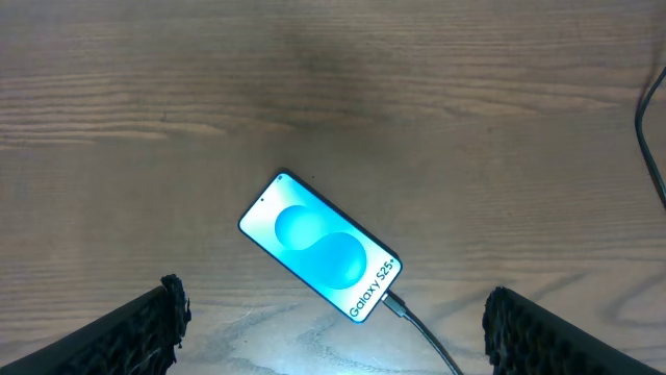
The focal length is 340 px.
1. The phone at column 313, row 239 closer than 600 millimetres to the fingertips?
yes
